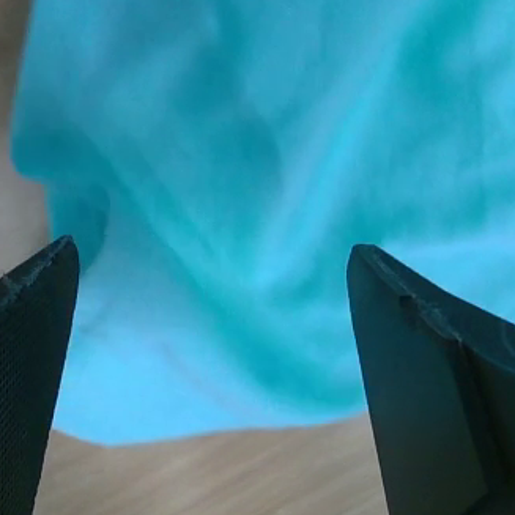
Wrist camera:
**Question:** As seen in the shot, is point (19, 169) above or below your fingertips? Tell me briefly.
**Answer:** In the shot, point (19, 169) is above the fingertips.

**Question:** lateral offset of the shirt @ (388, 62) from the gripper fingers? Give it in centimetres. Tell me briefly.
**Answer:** Just about 5.1 centimetres right.

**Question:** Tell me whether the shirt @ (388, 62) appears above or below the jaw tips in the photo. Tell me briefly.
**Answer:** The shirt @ (388, 62) appears above the jaw tips in the photo.

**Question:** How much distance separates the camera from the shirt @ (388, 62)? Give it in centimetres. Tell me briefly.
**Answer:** About 18.6 centimetres from the camera.

